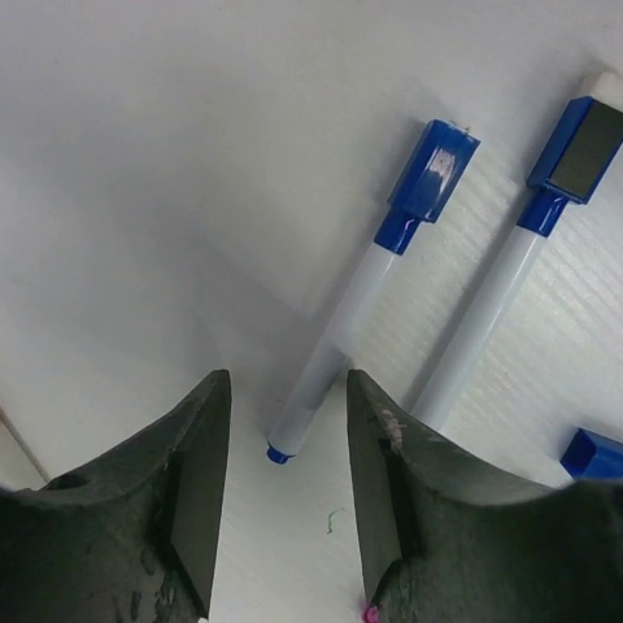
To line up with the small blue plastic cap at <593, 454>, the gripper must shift right.
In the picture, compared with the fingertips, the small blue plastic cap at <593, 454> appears lower.
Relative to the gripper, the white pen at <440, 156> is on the right.
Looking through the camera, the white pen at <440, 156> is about 4.8 inches away.
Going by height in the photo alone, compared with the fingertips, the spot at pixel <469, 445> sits lower.
